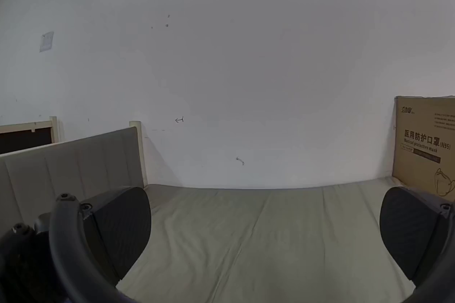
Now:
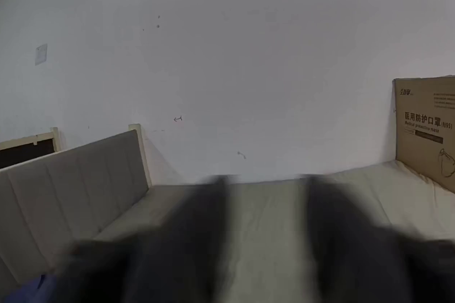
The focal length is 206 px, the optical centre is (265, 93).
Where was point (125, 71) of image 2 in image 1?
[130, 67]
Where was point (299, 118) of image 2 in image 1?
[300, 128]
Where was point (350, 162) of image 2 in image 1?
[347, 175]
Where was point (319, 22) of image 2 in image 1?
[327, 35]
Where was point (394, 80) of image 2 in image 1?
[396, 98]
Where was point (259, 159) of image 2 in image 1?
[257, 166]
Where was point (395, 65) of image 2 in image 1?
[397, 83]
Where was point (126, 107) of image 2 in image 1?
[128, 104]
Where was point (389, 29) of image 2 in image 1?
[395, 47]
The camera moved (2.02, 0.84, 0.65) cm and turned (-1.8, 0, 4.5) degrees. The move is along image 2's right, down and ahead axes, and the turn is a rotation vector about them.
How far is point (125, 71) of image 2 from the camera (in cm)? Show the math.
In image 1: (130, 67)
Lens distortion: too large to triangulate
Depth: about 106.1 cm
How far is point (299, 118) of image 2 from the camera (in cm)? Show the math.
In image 1: (300, 128)
Lens distortion: small
Corrected for the turn = (300, 128) rotated by (1.8, 0, -4.5) degrees = (302, 119)
Parallax in x = 302 - 299 = 3 px, too small to triangulate
Depth: about 107.5 cm
